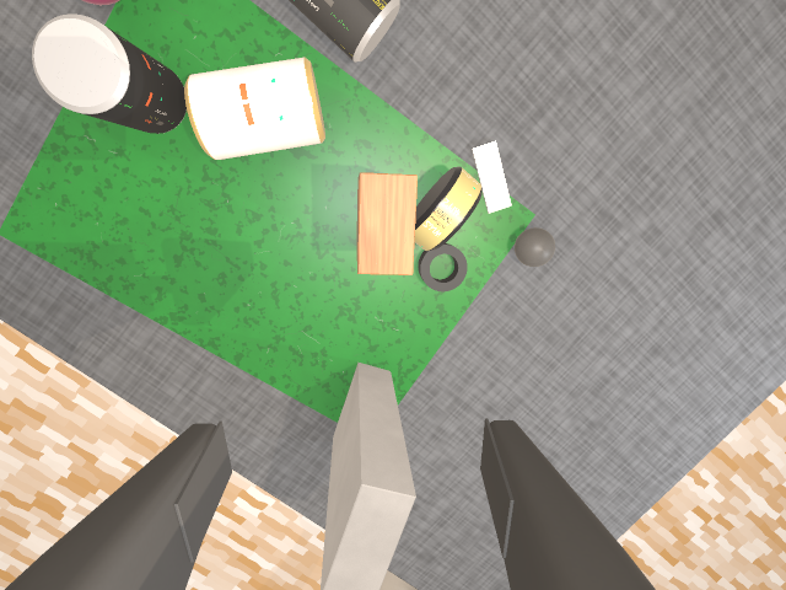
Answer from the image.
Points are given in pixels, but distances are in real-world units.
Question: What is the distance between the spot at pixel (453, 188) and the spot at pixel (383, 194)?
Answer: roughly 10 centimeters

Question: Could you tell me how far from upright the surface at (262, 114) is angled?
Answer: roughly 73°

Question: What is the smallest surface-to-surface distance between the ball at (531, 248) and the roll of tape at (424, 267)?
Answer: roughly 5 centimeters

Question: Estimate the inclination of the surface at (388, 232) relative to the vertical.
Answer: roughly 90°

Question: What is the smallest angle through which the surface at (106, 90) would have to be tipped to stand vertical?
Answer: roughly 89°

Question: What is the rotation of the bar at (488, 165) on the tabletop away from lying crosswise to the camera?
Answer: roughly 72°

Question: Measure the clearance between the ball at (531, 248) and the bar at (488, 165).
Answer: roughly 3 centimeters

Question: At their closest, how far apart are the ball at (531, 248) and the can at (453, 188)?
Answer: roughly 7 centimeters

